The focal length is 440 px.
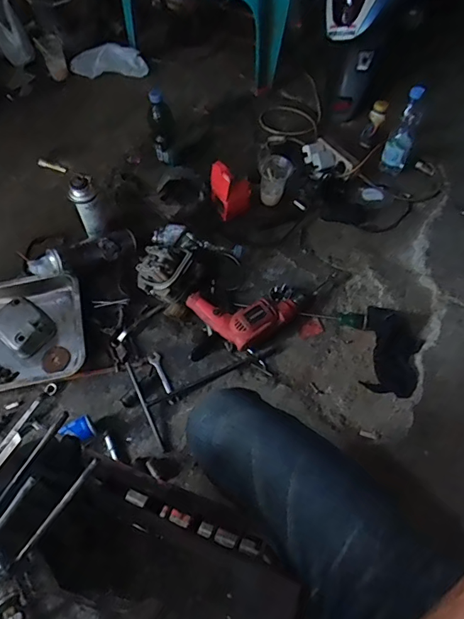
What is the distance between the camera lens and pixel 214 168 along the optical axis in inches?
42.64

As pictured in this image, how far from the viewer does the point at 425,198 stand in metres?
1.175

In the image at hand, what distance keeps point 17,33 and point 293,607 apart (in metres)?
1.766

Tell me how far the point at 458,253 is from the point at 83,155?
3.434ft

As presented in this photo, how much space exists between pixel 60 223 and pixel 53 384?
1.452ft

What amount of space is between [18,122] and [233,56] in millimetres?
706

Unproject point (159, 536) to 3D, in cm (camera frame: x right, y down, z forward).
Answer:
(-8.7, 27.3, 52.7)

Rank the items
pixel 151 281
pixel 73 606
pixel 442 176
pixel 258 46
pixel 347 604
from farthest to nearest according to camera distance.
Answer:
1. pixel 258 46
2. pixel 442 176
3. pixel 151 281
4. pixel 347 604
5. pixel 73 606

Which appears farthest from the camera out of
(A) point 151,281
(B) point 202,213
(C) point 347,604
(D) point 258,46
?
(D) point 258,46

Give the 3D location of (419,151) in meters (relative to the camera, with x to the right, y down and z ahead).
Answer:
(0.523, -0.441, 1.230)

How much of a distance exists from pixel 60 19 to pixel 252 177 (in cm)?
92.6

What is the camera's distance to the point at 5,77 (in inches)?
62.13

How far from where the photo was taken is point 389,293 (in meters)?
1.027

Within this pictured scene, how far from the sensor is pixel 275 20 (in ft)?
4.432

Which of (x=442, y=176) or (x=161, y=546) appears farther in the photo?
(x=442, y=176)

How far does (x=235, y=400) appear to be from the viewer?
597 millimetres

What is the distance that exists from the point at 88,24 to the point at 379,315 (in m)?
1.511

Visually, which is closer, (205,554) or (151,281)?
(205,554)

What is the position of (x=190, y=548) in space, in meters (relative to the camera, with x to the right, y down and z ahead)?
(-0.050, 0.285, 0.524)

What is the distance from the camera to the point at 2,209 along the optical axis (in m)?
1.183

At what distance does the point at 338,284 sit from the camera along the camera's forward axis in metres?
1.056

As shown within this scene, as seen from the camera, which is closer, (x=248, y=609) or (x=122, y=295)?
(x=248, y=609)

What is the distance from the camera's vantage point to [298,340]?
0.991m
